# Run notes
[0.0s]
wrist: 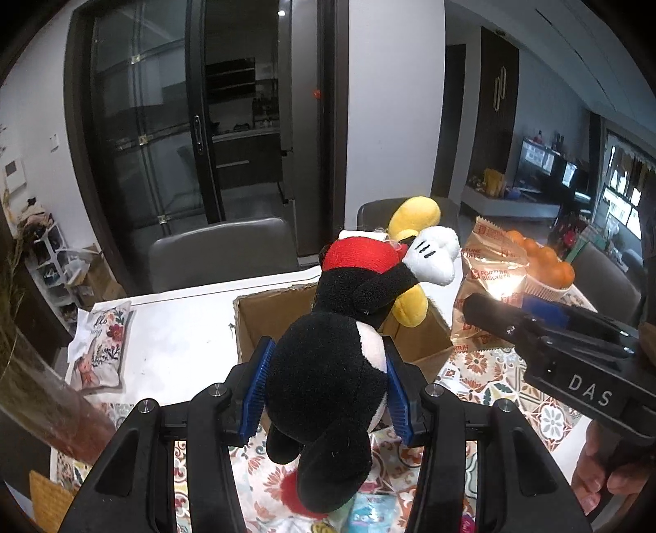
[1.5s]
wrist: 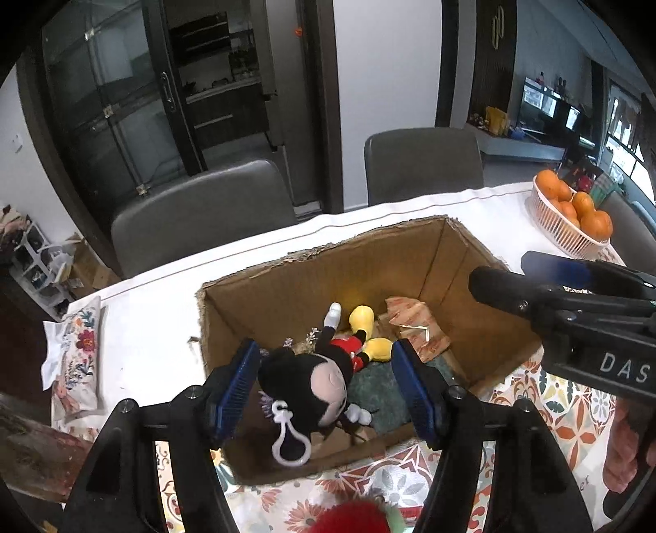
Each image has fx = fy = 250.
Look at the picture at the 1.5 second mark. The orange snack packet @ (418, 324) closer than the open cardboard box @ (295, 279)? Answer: No
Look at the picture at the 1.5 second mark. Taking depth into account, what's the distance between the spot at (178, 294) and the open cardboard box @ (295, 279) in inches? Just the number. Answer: 10.8
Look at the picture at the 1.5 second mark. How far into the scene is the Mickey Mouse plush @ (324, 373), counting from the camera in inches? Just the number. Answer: 6.5
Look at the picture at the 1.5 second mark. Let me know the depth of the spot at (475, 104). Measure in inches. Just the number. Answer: 69.1
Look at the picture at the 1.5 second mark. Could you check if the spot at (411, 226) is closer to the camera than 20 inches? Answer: Yes
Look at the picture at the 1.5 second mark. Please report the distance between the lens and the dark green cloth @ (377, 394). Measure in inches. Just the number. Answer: 8.7
